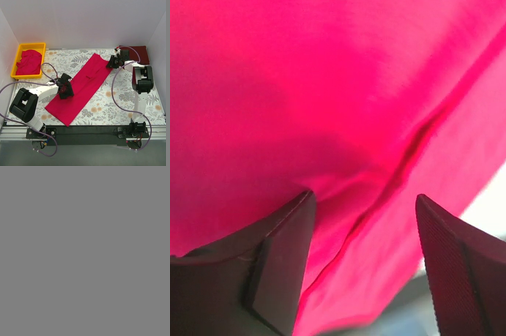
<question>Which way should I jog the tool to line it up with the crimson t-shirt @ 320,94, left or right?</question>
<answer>left</answer>
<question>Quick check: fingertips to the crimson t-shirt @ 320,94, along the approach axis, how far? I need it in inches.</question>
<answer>0.3</answer>
